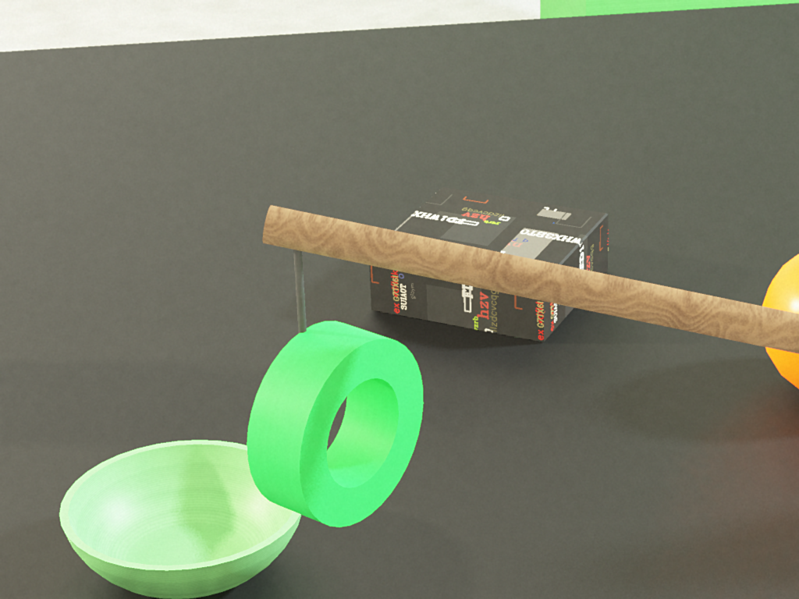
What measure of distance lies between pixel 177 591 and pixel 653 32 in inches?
24.79

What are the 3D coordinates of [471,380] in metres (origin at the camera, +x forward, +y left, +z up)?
(0.917, -0.030, -0.034)

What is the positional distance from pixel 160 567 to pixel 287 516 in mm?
62

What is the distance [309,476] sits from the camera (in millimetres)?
602

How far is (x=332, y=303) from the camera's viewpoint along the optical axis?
3.236 ft

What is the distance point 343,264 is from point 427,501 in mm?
214

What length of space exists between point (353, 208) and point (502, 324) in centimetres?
15.5

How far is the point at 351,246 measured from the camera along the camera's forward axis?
0.594m

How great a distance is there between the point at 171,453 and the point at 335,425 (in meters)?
0.088

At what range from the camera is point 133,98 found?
1.221 metres

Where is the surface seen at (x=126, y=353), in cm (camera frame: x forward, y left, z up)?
(94.9, 11.7, -2.3)

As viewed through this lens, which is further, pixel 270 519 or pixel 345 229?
pixel 270 519

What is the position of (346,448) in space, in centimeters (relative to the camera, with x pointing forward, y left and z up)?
(63.6, 1.5, -4.3)

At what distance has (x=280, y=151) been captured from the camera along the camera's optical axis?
45.11 inches

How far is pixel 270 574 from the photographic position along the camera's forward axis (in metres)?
0.793

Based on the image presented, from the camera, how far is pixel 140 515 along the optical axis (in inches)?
32.12

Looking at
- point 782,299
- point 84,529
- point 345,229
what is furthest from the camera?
point 782,299

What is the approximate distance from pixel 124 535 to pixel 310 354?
228mm

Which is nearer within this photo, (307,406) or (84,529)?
(307,406)

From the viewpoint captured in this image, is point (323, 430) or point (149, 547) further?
point (149, 547)

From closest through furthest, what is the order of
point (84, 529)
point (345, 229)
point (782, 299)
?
point (345, 229), point (84, 529), point (782, 299)

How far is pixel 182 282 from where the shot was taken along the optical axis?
3.314 ft

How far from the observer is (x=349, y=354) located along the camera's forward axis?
23.69 inches
